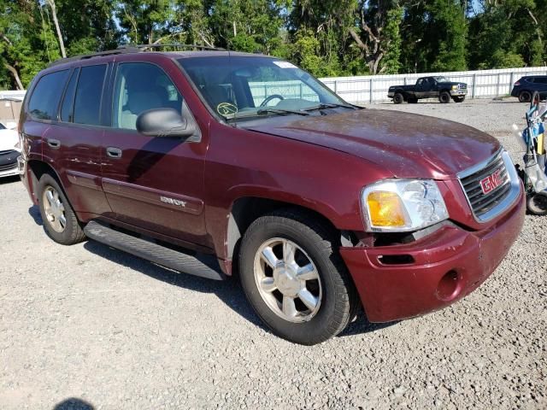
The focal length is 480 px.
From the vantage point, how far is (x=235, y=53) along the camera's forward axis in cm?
432

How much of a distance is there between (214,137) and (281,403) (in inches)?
68.1

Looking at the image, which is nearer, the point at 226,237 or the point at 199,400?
the point at 199,400

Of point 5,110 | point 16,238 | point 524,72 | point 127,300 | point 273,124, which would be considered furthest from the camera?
point 524,72

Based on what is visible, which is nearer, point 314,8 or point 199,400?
point 199,400

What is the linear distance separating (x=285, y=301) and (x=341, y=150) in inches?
41.5

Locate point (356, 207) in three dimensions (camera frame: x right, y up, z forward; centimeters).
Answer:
(45, -1, 260)

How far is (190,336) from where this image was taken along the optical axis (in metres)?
3.34

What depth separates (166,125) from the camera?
3.21 m

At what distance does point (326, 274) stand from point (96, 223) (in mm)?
2749

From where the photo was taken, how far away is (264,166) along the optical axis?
9.69ft

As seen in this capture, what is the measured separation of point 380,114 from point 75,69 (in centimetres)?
297

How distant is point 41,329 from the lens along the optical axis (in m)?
3.57

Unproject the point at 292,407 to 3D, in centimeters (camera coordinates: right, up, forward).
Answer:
(10, -109, 260)

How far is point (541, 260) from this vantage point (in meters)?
4.16

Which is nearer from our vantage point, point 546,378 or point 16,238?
point 546,378

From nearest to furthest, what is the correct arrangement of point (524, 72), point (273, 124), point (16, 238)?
point (273, 124) < point (16, 238) < point (524, 72)

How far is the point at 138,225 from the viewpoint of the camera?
411cm

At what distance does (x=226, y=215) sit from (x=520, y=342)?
2031 millimetres

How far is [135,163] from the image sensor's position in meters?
3.78

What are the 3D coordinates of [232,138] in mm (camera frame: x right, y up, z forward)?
(-267, 436, 3184)

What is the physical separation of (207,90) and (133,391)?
2.10m

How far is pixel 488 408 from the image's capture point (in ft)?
8.09
